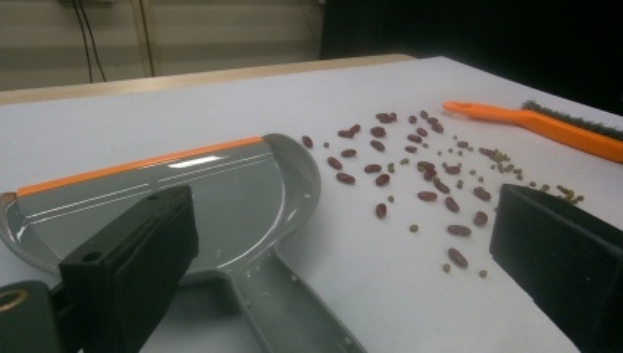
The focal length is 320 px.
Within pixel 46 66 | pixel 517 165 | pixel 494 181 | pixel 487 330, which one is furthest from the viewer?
pixel 46 66

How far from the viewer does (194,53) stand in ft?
4.654

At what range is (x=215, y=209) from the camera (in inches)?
8.49

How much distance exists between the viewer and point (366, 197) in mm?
249

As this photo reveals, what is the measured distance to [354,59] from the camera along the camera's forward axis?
2.118 feet

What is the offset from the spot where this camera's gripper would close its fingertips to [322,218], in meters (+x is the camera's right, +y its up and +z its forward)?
(-0.002, -0.022, 0.110)

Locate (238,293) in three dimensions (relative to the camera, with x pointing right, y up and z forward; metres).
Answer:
(-0.030, -0.048, 0.131)

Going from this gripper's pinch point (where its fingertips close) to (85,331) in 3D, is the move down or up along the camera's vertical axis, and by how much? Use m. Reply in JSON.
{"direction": "down", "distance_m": 0.020}

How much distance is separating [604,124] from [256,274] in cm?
55.3

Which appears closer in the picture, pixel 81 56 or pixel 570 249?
pixel 570 249

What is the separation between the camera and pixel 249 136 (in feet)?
1.002

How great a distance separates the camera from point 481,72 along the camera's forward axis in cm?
61.1

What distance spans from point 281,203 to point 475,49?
94.8 cm

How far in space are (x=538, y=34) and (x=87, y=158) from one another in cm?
94.2

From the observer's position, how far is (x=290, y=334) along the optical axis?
4.64 inches

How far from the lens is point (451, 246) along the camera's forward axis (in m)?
0.216

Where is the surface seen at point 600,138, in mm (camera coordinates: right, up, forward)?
(327, 43, 359)

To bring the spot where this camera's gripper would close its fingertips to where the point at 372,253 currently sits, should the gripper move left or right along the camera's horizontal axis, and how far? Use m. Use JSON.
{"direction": "right", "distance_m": 0.029}

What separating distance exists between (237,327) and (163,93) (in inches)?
11.63

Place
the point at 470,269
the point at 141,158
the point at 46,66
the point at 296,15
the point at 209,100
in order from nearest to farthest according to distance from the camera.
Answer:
the point at 470,269
the point at 141,158
the point at 209,100
the point at 46,66
the point at 296,15

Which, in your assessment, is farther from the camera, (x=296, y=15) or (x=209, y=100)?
(x=296, y=15)

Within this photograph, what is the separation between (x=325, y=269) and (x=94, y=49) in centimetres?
136.8

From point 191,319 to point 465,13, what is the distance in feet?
3.691

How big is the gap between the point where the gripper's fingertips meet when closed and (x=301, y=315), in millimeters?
51

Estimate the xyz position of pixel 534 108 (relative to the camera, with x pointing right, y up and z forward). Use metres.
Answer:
(0.300, 0.093, 0.428)

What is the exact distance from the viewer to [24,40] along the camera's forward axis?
3.385ft

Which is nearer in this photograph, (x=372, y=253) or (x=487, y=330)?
(x=487, y=330)
